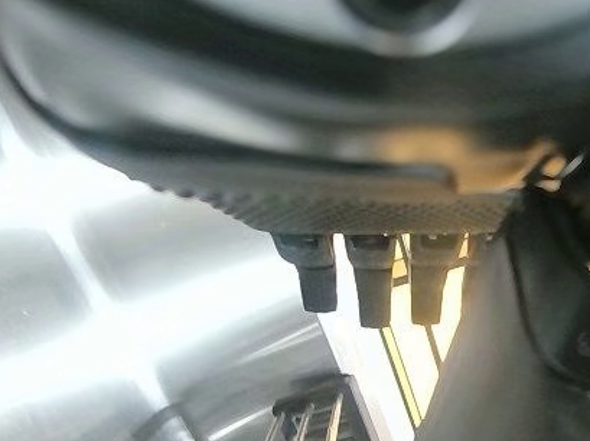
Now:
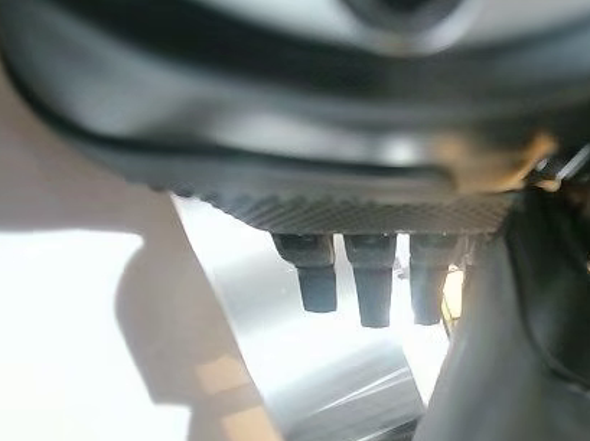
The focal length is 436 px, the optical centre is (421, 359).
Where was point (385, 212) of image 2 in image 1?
on the gripper
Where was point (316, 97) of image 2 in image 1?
on the gripper
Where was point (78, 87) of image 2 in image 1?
on the gripper
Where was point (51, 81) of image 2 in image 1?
on the gripper
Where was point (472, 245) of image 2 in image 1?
on the gripper
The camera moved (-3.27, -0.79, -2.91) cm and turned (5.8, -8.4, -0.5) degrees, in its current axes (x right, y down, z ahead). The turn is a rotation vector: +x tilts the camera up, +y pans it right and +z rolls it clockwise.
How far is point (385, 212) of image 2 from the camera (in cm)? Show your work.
Match in image 1: it moves with the camera, so can't triangulate
Estimated depth ≈ 7.6 cm
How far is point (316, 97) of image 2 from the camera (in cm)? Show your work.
Match in image 1: it moves with the camera, so can't triangulate
Estimated depth ≈ 4.7 cm
